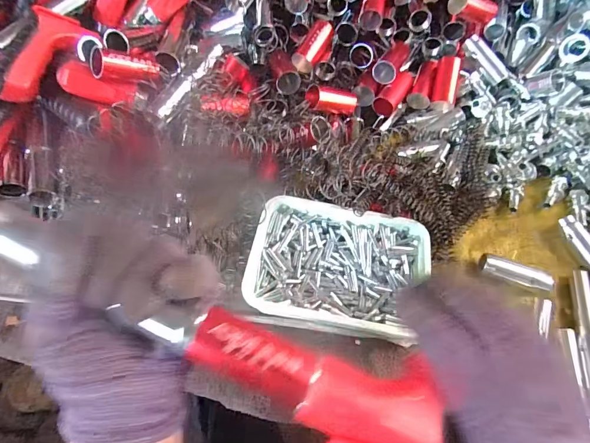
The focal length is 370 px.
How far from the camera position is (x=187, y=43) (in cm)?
46.4

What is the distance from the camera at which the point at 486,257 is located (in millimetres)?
403

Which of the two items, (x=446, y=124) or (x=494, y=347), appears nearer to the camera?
(x=494, y=347)

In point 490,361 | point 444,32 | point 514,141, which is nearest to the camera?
point 490,361

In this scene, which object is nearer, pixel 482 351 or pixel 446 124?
pixel 482 351

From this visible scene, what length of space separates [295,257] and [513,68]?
413mm

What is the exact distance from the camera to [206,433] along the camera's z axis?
0.451m

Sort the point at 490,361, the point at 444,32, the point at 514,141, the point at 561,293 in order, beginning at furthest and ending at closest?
the point at 444,32
the point at 514,141
the point at 561,293
the point at 490,361

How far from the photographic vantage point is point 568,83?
0.471 m

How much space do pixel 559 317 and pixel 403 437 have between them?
304 mm

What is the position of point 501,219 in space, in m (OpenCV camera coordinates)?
(0.253, -0.003, 0.458)

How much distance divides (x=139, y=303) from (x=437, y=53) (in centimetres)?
52.3

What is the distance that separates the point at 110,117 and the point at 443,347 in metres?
0.383

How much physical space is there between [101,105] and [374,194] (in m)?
0.303

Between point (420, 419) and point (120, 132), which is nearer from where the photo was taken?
point (420, 419)

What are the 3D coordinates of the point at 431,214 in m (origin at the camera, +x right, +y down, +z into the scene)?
(0.148, -0.007, 0.404)

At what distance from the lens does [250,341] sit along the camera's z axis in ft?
0.594

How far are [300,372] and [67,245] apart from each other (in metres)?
0.123

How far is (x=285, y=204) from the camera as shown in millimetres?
406

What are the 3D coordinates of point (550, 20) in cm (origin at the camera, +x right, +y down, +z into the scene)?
(35.0, -27.5, 51.3)

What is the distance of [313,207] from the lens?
0.407 metres

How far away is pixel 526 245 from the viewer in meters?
0.440

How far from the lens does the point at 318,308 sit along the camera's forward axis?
36.2 centimetres
